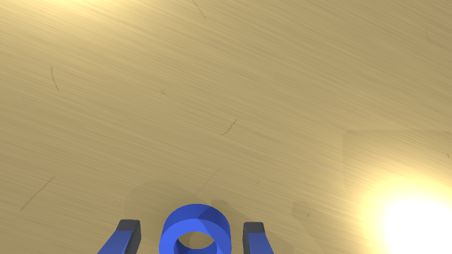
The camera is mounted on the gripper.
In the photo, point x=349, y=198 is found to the right of the gripper.
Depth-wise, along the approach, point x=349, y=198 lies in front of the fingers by 79 mm.
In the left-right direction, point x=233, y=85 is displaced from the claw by 23 mm right.
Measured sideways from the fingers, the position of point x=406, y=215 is 162 mm right.
